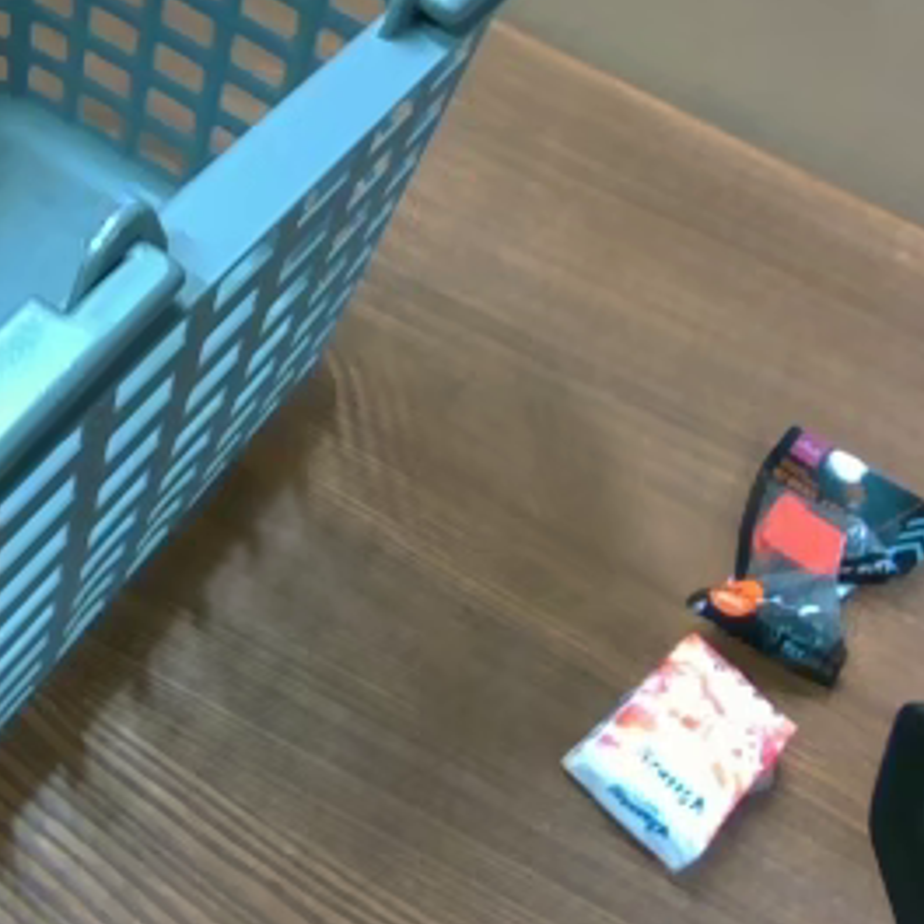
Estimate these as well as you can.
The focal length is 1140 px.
If you measured the orange-and-white packet with a tape, what would you get along its longest side in centimeters? Round it.
7 centimetres
Please report the distance between the lens and the orange-and-white packet. Answer in centimeters. Round it.
41 centimetres
